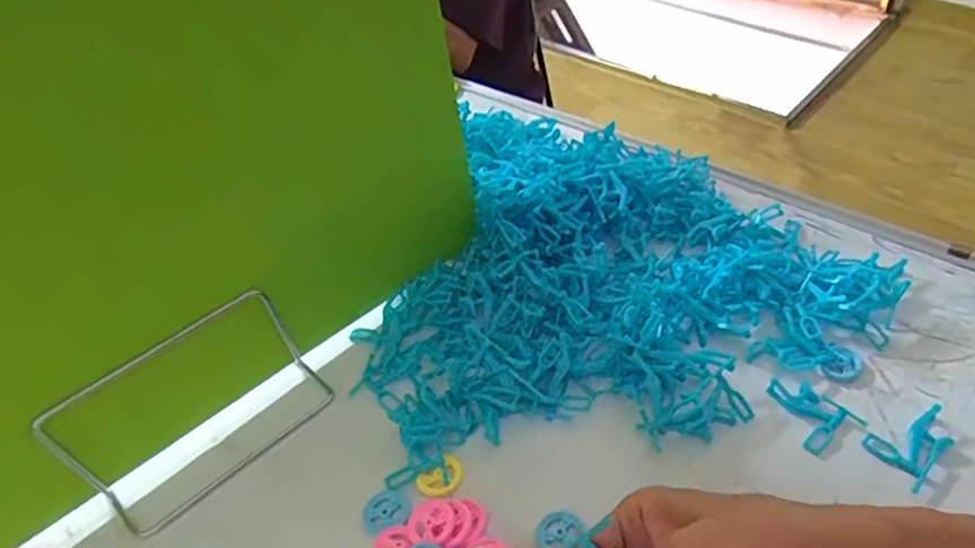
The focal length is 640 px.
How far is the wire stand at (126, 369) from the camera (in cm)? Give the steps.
Edge pixels: (64, 466), (282, 319)
True size ~ 17.5 cm
Size in pixels = sqrt((282 - 64)**2 + (466 - 319)**2) = 263 px
Depth = focal length * true size / size in pixels = 640 * 17.5 / 263 = 42.6 cm
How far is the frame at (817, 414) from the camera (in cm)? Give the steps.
Edge pixels: (767, 388), (867, 425)
True size ~ 7.2 cm
Size in pixels = sqrt((867 - 767)**2 + (425 - 388)**2) = 107 px
Depth = focal length * true size / size in pixels = 640 * 7.2 / 107 = 43.1 cm
